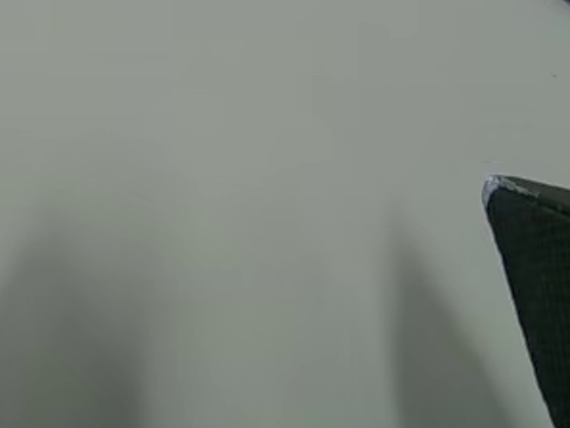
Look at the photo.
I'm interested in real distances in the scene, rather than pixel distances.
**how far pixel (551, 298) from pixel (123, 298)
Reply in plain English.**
Somewhere around 6 cm.

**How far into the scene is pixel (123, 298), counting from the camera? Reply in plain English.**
Looks like 12 cm.

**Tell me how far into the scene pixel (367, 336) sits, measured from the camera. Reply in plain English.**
It's about 13 cm away.

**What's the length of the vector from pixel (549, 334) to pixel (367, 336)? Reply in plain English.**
approx 4 cm

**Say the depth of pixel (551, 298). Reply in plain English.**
Pixel (551, 298) sits about 9 cm away.

